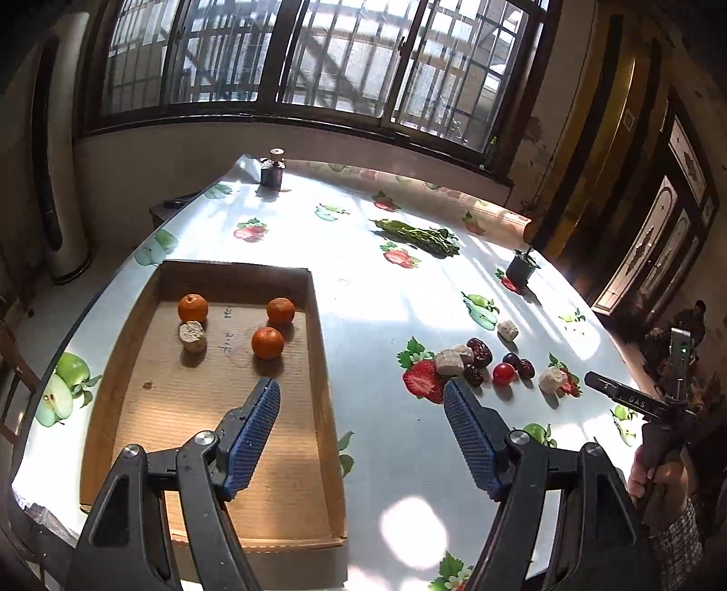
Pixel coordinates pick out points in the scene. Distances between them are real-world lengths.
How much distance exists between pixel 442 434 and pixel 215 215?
51.8cm

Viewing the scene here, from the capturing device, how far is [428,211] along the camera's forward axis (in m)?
0.702

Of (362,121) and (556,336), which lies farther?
(362,121)

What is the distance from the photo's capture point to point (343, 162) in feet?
3.952

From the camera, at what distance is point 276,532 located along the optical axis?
0.151 metres

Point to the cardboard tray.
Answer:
[325,359]

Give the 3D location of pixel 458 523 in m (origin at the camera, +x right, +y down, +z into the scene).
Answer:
(0.086, 0.193, 0.182)

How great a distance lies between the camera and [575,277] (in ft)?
4.309

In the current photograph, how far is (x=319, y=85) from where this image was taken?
1060 millimetres

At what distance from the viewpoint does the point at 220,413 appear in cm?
20.9

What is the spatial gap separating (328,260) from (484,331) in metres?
0.263

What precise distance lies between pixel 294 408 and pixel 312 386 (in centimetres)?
3.0

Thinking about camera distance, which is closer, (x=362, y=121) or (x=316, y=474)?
(x=316, y=474)

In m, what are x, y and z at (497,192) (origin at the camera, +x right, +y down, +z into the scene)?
(0.748, -0.631, 1.322)

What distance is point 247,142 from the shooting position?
1078mm

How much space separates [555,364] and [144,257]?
0.653 metres

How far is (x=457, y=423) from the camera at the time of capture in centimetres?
9.8

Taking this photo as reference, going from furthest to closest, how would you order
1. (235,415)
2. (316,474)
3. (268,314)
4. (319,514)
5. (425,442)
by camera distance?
(268,314) → (425,442) → (316,474) → (319,514) → (235,415)
